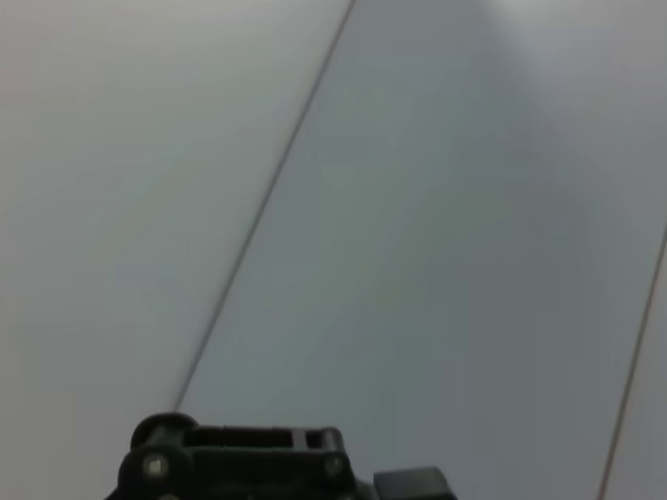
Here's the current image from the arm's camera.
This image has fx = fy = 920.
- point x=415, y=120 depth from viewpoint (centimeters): 79.5
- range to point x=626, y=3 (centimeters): 70.3
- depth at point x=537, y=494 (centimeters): 53.5
